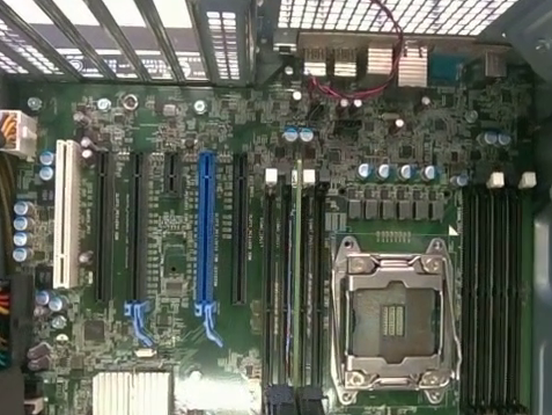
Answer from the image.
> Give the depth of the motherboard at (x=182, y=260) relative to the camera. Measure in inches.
~10.9 in
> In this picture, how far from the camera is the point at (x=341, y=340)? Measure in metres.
~0.278 m
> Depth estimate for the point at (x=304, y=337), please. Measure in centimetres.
~27.7 cm
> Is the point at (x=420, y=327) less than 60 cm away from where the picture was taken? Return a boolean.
true
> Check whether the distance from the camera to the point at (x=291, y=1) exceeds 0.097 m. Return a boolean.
true
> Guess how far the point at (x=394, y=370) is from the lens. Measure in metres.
~0.275 m
